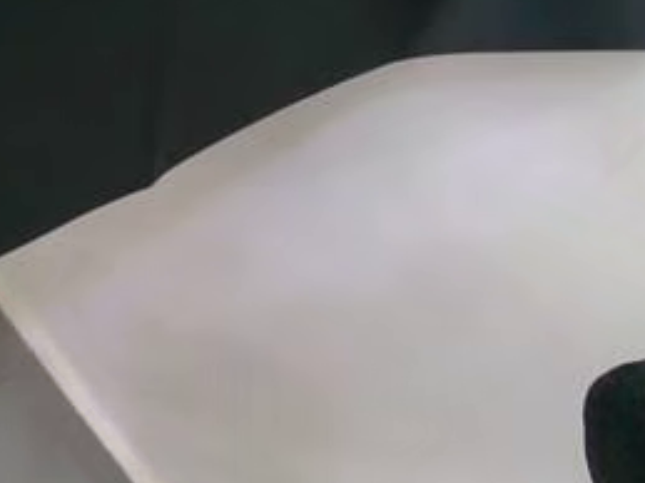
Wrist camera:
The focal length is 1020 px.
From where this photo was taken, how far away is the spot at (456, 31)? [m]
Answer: Approximately 0.411 meters.
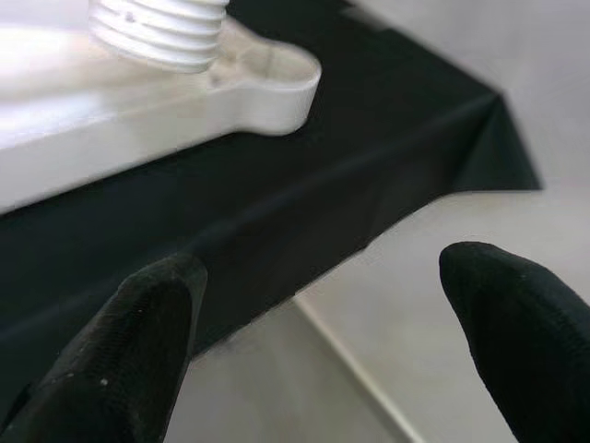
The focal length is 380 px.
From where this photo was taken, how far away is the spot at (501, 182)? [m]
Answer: Approximately 0.385 meters.
